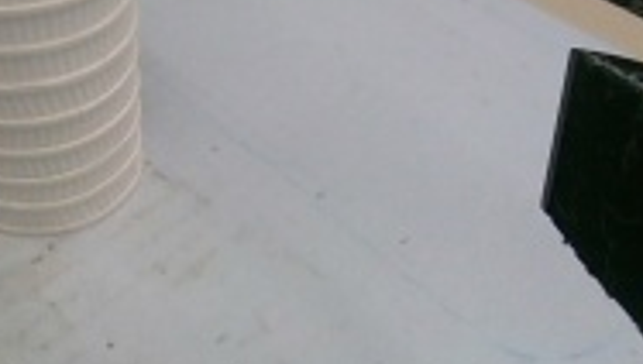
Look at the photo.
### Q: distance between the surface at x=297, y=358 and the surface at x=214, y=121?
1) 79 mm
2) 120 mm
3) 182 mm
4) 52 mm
2)

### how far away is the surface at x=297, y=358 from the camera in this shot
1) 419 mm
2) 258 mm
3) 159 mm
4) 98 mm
2)

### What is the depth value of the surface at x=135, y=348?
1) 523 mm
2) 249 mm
2)

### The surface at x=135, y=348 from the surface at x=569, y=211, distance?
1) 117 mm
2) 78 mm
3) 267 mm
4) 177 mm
4)

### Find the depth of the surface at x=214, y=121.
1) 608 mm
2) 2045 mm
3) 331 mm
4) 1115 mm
3)

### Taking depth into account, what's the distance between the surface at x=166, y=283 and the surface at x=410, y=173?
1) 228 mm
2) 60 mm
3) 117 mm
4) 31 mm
3)

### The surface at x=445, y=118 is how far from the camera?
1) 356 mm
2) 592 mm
1)

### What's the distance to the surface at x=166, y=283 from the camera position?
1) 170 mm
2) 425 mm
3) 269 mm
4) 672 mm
3)

